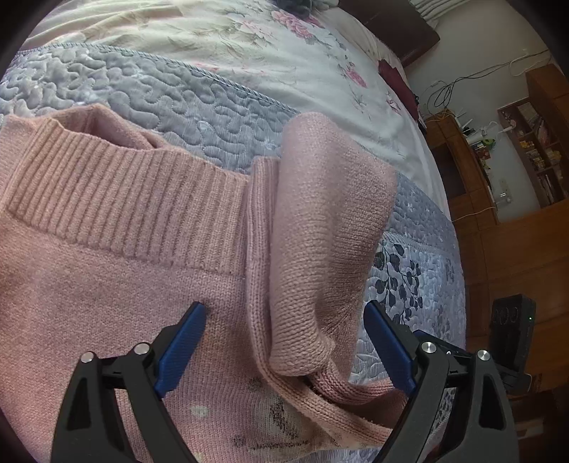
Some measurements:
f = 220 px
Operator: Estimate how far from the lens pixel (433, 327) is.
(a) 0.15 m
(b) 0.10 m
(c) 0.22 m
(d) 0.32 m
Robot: (d) 0.32 m
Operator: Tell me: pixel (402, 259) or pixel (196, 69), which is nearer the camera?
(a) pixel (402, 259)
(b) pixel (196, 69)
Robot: (b) pixel (196, 69)
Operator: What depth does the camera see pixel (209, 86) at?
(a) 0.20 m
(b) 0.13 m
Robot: (a) 0.20 m
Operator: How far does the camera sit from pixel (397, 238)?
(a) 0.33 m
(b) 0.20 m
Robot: (a) 0.33 m
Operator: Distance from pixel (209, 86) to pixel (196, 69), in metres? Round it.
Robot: 0.03 m
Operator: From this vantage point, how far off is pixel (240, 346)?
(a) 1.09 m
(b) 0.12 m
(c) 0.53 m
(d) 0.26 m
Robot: (b) 0.12 m
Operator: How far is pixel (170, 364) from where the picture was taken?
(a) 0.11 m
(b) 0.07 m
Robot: (b) 0.07 m
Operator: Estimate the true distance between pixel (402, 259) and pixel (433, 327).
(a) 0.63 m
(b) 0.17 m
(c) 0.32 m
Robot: (b) 0.17 m
